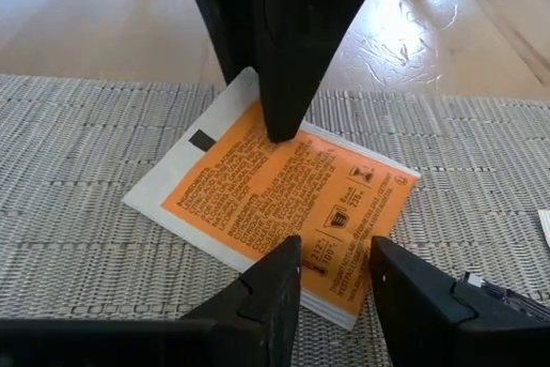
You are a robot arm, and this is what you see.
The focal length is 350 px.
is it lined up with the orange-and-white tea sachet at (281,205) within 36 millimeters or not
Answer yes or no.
yes

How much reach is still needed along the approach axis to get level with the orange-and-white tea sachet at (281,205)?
0.9 inches from the fingertips.

